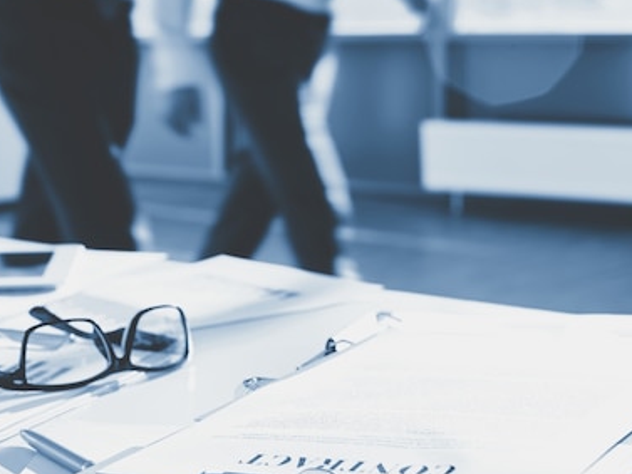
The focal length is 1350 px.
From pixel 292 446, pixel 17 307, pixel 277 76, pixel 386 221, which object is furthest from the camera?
pixel 386 221

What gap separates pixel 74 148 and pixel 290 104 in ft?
2.12

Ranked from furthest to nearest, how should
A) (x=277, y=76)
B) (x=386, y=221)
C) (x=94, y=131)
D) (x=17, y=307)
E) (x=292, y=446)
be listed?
1. (x=386, y=221)
2. (x=277, y=76)
3. (x=94, y=131)
4. (x=17, y=307)
5. (x=292, y=446)

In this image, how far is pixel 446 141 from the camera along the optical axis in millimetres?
6191

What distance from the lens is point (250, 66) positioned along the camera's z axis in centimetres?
289

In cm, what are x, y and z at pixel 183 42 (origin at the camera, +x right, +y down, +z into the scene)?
(-28, -41, 286)

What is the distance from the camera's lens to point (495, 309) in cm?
116

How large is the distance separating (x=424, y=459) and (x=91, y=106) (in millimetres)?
1830

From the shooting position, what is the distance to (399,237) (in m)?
5.38

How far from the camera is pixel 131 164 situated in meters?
7.71

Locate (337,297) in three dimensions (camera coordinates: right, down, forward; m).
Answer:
(0.02, 0.06, 1.26)

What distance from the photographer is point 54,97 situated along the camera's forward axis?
7.76ft

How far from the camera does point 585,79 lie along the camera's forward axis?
6.10 metres

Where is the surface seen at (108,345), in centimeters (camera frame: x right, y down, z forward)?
(-15, 8, 95)

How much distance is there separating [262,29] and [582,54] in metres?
3.49

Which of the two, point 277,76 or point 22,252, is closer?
point 22,252

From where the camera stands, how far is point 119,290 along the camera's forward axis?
1288mm

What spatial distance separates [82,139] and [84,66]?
13cm

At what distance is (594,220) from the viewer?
19.1 ft

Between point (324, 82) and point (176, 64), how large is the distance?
0.33m

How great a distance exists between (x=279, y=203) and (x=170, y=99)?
1.08 feet

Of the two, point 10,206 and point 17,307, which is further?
point 10,206
